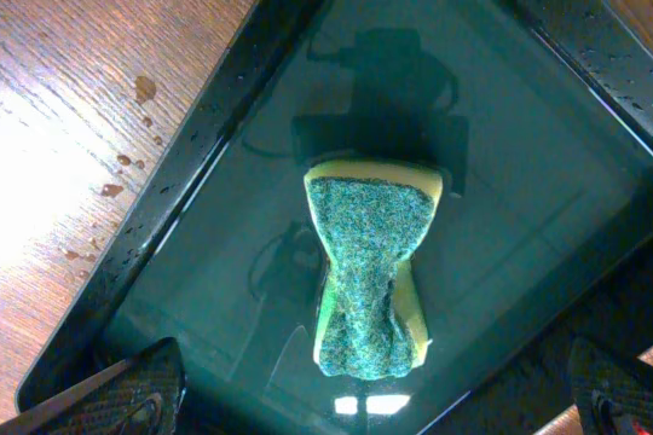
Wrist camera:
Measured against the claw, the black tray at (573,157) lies right.
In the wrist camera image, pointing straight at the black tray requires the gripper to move up.
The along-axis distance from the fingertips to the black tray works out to 9.3 cm.
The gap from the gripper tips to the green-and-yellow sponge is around 6.5 cm.
